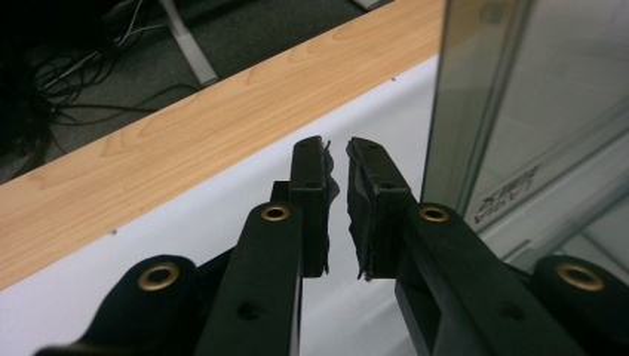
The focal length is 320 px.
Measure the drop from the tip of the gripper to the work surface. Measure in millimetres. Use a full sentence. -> To bring its tips level with the work surface, the hand must descend 71 mm.
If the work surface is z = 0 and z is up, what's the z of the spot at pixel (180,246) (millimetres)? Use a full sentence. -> The spot at pixel (180,246) is 0 mm above the work surface.
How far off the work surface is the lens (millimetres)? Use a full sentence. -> The camera is 160 mm above the work surface.
